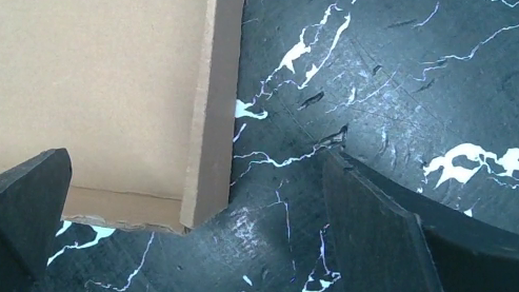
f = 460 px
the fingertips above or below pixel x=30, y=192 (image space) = above
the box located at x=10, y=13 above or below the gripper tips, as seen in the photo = above
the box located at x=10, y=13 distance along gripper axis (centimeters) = 13.6
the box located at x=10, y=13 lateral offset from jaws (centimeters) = left 11.4
